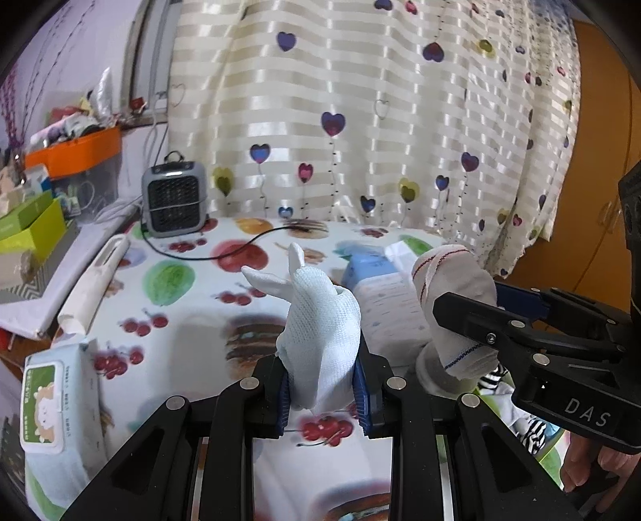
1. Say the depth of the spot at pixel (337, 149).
Around 57.4 cm.
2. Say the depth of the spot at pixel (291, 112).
Around 46.7 cm.
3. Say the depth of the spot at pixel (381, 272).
Around 29.3 cm.
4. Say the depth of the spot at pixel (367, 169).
Around 59.0 cm.
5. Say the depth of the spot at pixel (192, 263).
Around 34.8 cm.
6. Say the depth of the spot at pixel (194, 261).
Around 35.3 cm.
